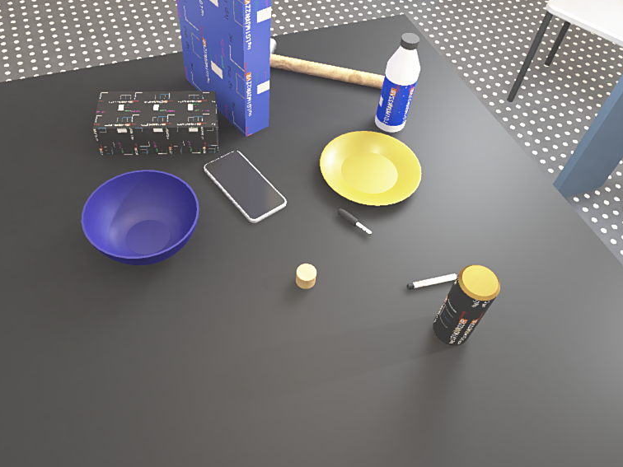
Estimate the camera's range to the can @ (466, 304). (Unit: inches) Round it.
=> ~27 inches
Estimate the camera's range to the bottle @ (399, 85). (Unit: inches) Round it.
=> ~37 inches
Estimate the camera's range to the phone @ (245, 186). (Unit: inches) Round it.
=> ~36 inches
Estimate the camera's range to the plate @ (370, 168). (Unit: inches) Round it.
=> ~38 inches
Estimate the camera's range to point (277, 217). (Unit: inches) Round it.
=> ~35 inches
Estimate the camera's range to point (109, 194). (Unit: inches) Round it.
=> ~33 inches
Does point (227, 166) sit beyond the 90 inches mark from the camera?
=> nope
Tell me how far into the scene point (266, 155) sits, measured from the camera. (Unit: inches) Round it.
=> ~38 inches
